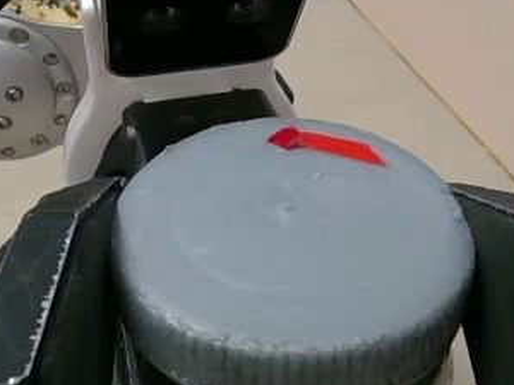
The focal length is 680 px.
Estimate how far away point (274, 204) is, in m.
0.092
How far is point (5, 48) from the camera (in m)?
0.207
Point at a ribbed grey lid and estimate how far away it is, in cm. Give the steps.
Position in the image: (293, 281)
Edges: (115, 266), (472, 266)
Span in pixels = 472 - 115 = 357 px
Physical span ~ 4.4 cm
Distance = focal length * physical span / span in pixels = 680 * 4.4 / 357 = 8.4 cm
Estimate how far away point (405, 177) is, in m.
0.097
